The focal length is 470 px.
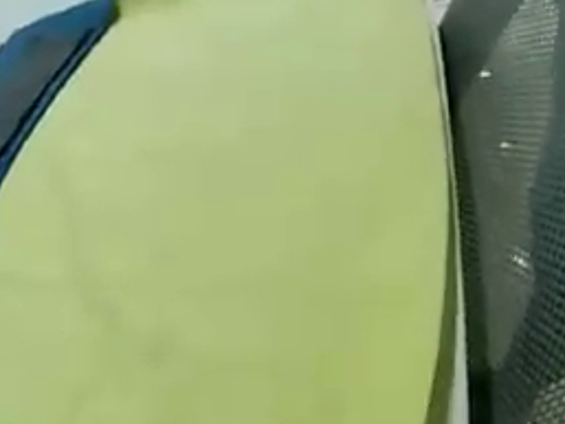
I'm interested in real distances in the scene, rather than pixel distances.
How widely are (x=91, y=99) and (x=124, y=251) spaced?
0.137m

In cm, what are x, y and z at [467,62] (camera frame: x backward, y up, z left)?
(-23.0, 8.4, -9.5)

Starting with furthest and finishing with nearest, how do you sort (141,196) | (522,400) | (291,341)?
(141,196) > (291,341) > (522,400)

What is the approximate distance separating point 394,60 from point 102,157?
16.3cm

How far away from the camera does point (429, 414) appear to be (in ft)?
0.409

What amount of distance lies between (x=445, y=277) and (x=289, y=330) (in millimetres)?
57

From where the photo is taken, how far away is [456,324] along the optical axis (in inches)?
5.61

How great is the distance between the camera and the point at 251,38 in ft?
0.923

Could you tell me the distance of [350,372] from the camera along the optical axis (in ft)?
0.453

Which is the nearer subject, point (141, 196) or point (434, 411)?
point (434, 411)

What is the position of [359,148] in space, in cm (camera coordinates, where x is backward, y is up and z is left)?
(-20.0, 2.8, -3.3)

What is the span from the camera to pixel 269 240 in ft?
0.581

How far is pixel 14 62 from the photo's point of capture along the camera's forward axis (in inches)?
14.06

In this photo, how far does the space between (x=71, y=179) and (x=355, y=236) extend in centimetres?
15.3

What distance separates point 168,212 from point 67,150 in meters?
0.097

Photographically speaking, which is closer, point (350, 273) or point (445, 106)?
point (350, 273)

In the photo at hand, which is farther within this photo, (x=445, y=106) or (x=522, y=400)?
(x=445, y=106)

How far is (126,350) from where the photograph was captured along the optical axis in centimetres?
15.9

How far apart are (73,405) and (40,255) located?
0.259 feet

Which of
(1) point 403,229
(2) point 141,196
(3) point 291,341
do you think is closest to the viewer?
(3) point 291,341

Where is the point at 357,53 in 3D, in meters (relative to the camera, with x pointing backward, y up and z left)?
(-0.250, 0.090, -0.038)

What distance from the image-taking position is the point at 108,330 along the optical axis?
165 millimetres

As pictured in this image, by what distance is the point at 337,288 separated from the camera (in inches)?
6.22
